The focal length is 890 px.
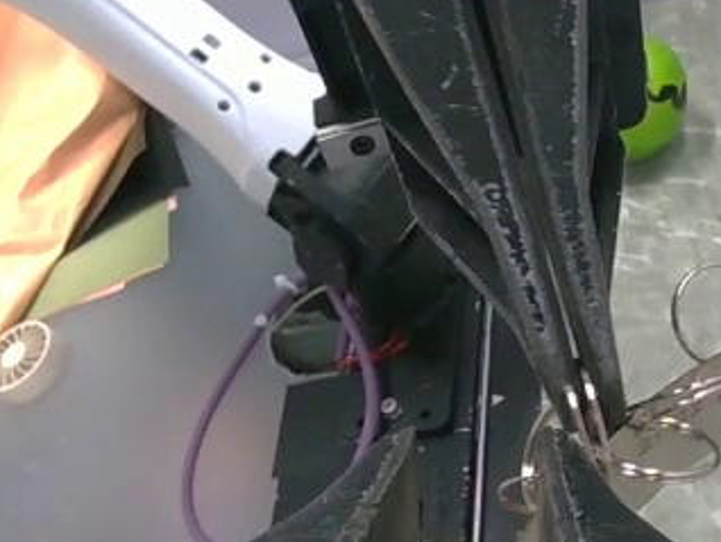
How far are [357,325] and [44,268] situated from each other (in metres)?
0.327

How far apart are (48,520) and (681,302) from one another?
42.2 centimetres

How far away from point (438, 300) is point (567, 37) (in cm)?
40.1

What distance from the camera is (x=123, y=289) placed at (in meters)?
0.718

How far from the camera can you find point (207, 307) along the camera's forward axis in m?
0.662

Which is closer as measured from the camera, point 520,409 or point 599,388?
point 599,388

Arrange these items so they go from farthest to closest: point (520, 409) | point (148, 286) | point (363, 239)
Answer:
point (148, 286), point (520, 409), point (363, 239)

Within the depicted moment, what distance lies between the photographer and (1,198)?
2.570 feet

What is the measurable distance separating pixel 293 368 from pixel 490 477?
0.161 metres

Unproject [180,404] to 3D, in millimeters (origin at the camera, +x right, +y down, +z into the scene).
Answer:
(-118, 90, 613)

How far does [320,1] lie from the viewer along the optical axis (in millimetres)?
183

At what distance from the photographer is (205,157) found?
78.0 centimetres

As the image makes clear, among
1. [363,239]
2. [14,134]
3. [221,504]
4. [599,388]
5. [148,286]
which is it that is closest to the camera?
[599,388]

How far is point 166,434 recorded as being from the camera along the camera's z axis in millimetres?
602

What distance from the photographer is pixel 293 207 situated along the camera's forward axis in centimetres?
47.3

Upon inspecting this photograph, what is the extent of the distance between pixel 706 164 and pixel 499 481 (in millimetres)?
244

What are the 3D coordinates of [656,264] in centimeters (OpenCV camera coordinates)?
(17.7, -0.5, 51.7)

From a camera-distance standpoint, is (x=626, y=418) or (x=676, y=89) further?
(x=676, y=89)

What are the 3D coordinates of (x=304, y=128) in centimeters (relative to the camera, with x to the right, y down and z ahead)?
(-2.7, -7.2, 47.0)

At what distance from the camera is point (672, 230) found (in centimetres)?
52.8

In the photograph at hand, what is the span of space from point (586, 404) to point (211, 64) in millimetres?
357

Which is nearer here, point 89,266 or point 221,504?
point 221,504

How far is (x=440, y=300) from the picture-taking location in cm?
54.9
